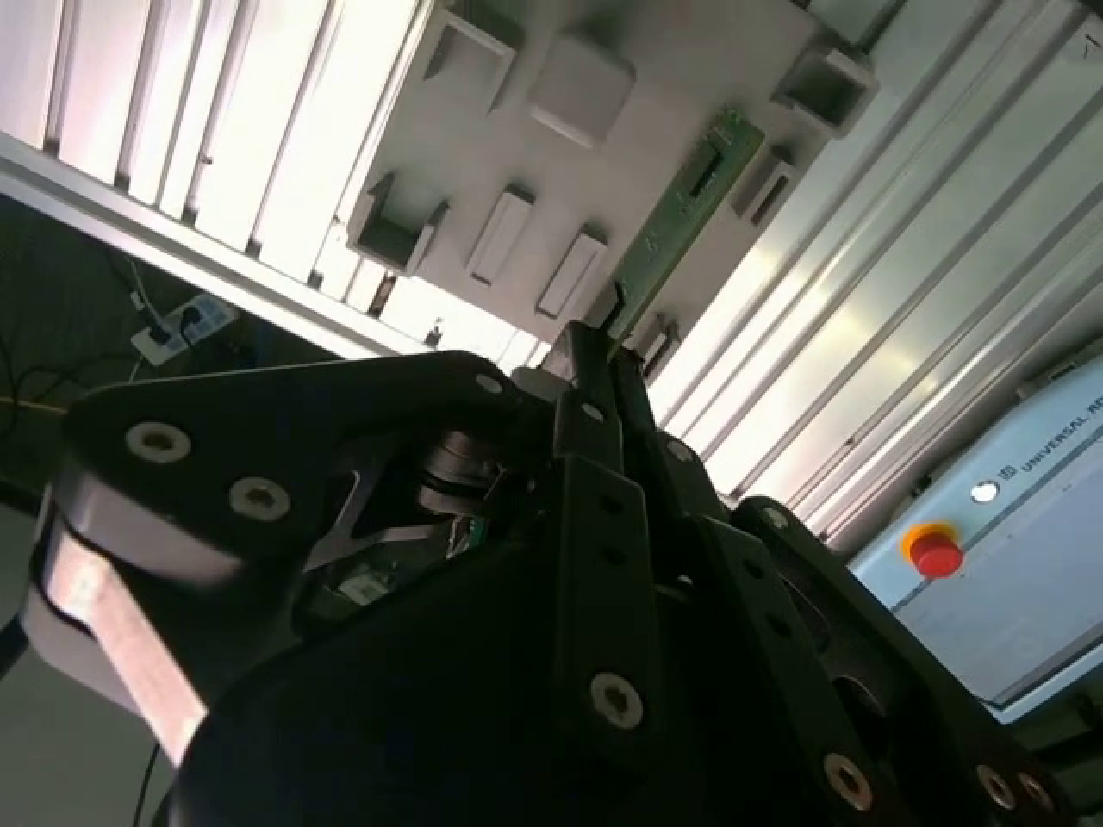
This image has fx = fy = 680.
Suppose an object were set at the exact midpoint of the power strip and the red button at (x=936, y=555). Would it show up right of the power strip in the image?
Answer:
yes
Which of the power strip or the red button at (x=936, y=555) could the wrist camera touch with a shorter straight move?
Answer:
the red button
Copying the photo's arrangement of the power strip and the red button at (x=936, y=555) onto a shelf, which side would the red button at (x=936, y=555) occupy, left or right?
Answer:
right
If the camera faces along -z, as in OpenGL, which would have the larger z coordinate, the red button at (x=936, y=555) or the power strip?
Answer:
the red button
